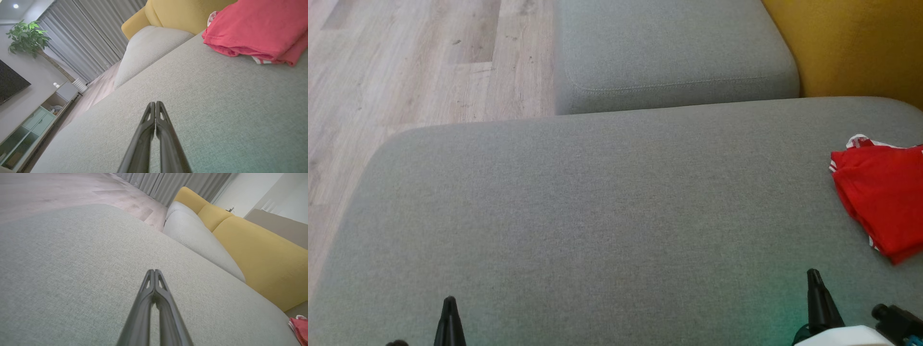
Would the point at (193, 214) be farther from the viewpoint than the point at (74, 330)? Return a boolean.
true
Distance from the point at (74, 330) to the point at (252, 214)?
209.6 centimeters
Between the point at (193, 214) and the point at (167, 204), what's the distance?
179.1 centimeters
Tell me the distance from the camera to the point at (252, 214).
150.1 centimeters
